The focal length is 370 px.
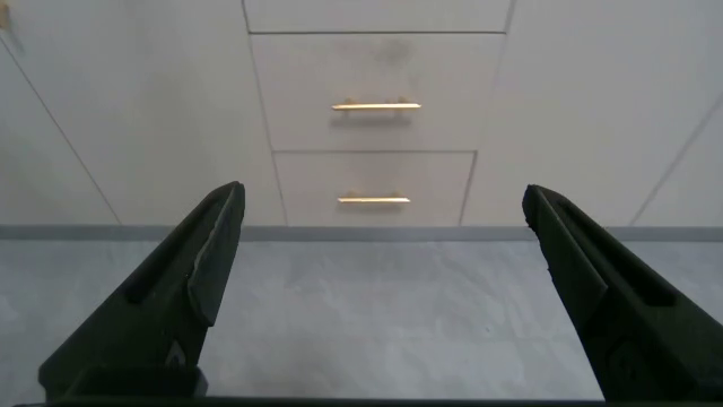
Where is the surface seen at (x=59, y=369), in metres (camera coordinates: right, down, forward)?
(-0.052, 0.029, 0.063)

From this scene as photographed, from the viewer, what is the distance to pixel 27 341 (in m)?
0.744

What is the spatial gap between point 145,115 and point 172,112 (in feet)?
0.184

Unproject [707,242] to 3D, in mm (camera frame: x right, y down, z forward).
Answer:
(860, 100, 901)

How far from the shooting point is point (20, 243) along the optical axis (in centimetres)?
92.3

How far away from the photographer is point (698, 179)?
784 mm

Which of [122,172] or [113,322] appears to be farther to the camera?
[122,172]

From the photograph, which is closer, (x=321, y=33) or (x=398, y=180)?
(x=321, y=33)

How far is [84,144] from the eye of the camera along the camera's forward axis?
28.98 inches

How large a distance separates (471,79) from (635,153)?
0.402m

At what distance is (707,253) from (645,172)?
311 millimetres

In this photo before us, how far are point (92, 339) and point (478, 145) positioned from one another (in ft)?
2.379

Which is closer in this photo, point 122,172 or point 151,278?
point 151,278

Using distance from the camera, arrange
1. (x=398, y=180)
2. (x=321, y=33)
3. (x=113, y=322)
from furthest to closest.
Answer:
(x=398, y=180), (x=321, y=33), (x=113, y=322)

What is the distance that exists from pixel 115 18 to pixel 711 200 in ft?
4.041

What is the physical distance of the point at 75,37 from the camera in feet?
1.917

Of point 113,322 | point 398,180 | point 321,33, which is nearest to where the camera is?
point 113,322

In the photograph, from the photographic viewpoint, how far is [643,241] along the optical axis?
2.971 ft

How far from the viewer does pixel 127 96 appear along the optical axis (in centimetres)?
65.8

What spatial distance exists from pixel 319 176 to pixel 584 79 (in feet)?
1.703

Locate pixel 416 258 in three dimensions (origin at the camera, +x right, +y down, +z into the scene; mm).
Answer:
(130, 129, 849)

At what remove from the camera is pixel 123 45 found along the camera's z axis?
591mm

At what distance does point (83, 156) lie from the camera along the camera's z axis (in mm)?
760
